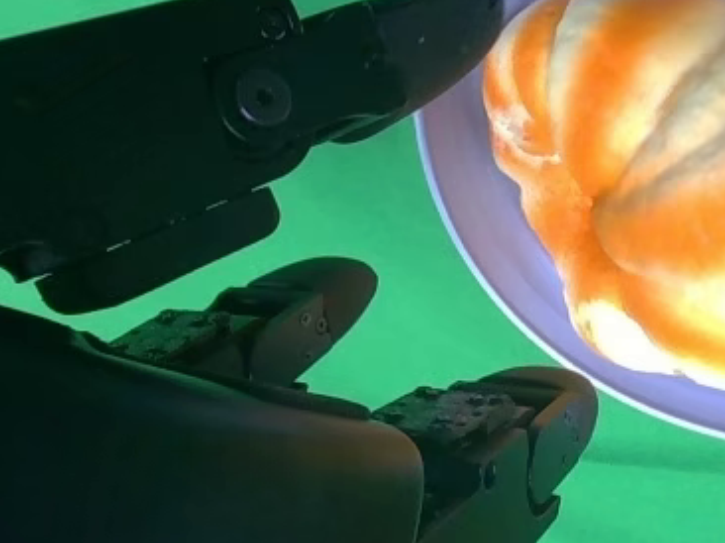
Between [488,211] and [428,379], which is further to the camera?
[428,379]

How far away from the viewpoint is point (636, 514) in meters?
0.281

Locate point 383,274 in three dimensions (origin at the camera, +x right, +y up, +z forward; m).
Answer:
(0.008, -0.001, 0.277)

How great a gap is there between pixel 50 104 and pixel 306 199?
179mm

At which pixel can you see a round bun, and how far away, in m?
[724, 175], 0.137 m

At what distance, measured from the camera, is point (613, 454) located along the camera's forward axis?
27.0 cm

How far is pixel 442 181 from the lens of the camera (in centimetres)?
21.1

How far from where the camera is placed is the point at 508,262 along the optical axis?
8.82 inches

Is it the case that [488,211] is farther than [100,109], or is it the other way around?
[488,211]

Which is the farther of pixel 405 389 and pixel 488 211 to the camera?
pixel 405 389

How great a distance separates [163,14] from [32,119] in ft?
0.075

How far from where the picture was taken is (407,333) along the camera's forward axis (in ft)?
0.938

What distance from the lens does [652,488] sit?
0.271m

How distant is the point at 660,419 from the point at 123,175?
0.202 m

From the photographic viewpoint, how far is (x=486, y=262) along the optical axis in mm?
222

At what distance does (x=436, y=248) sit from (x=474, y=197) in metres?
0.046

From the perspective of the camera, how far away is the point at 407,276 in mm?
272

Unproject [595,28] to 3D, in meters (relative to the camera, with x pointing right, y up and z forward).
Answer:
(0.045, 0.047, 0.147)
